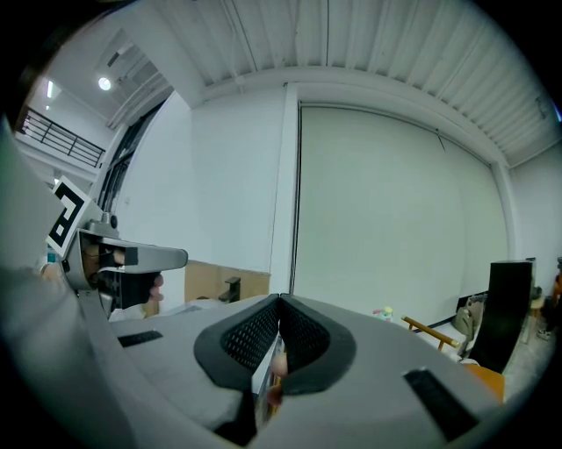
### How far into the scene is the spot at column 190, row 178, counting from the camera?
a. 35.7 in
b. 22.3 in
c. 57.1 in
a

### What distance separates the spot at column 210, row 184 from the camera?
a. 21.0 in
b. 34.1 in
b

### Next: the spot at column 330, row 164 or the spot at column 243, row 207, which is closer to the camera?
a. the spot at column 330, row 164
b. the spot at column 243, row 207
b

### Let me know the depth of the spot at column 241, row 224.
a. 30.8 in
b. 20.2 in
c. 13.3 in
a

### is the spot at column 168, row 185 closer than 60 in to the camera
a. No
b. Yes
b

